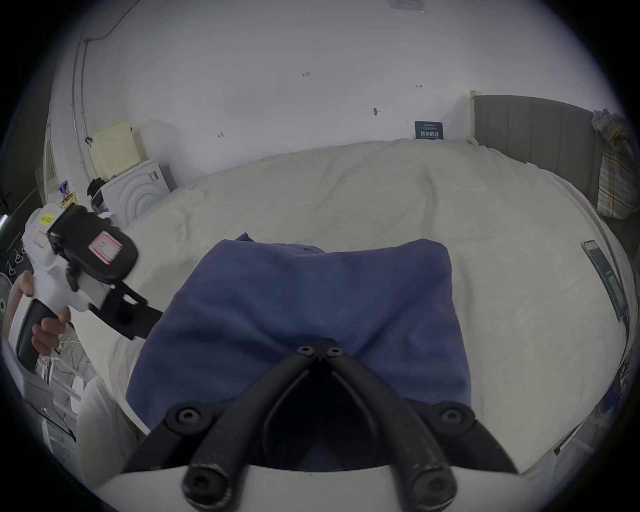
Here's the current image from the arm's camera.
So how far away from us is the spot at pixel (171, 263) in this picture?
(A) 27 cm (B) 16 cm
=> A
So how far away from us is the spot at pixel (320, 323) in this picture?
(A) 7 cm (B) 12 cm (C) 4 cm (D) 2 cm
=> B
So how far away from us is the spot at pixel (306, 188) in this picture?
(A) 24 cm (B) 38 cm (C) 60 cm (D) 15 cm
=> B
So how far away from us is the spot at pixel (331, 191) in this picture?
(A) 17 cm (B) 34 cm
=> B
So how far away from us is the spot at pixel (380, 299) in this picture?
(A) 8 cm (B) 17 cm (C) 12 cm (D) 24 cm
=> C
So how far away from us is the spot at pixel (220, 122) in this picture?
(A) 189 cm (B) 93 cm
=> B
